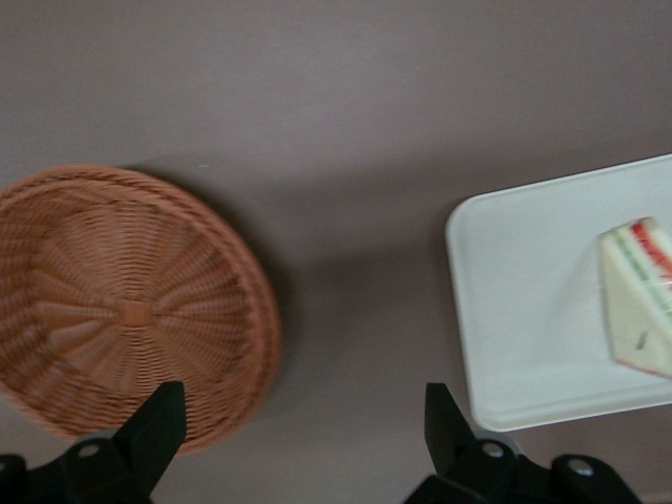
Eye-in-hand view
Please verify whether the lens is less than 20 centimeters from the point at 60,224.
No
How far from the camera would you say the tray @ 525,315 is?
Approximately 41.1 centimeters
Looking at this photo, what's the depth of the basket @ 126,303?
Approximately 40.3 centimeters
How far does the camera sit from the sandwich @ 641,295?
Approximately 38.3 centimeters
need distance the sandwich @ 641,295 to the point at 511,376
Approximately 14.5 centimeters
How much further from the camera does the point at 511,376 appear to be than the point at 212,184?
Approximately 5.7 centimeters
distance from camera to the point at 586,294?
Approximately 40.2 centimeters
